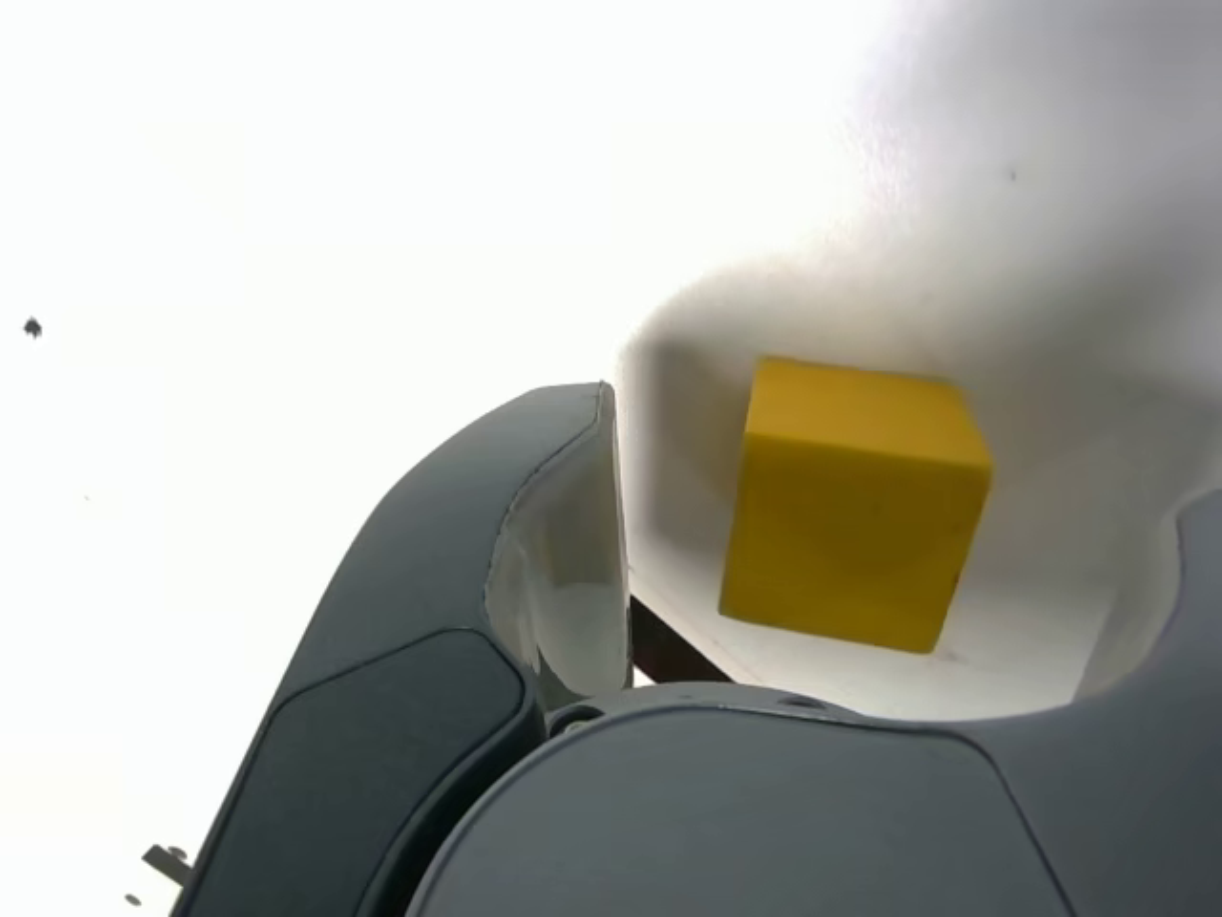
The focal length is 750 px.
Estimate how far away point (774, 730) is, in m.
0.061
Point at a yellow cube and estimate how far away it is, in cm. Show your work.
Position in the image: (867, 467)
Edges: (739, 487), (976, 523)
Apparent size = √((976 - 739)² + (523 - 487)²) = 240 px
Actual size ≈ 3.9 cm
Distance from the camera = focal length × actual size / apparent size = 750 × 3.9 / 240 = 12.2 cm
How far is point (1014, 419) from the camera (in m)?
0.152
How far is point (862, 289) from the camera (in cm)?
14.8
